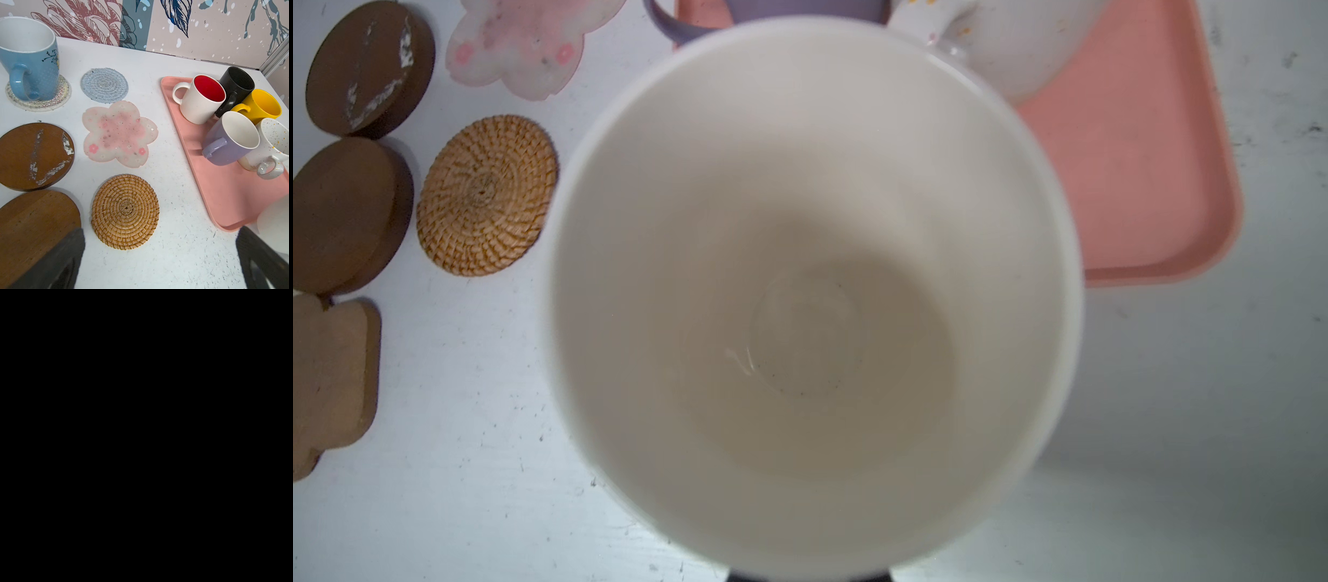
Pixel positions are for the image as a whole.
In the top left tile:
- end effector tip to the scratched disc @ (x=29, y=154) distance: 254 mm
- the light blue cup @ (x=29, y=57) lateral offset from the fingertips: Left: 179 mm
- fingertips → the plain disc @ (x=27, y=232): 209 mm
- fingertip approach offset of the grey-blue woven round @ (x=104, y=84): 334 mm
